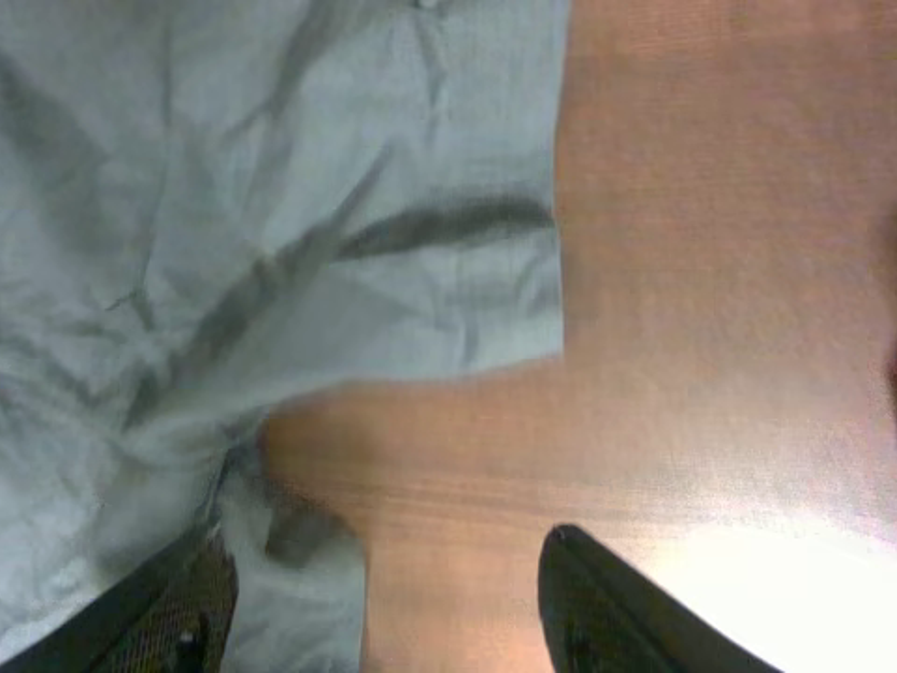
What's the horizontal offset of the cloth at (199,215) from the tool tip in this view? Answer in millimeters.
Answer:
122 millimeters to the left
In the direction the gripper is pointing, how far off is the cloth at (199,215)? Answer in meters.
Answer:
around 0.319 meters
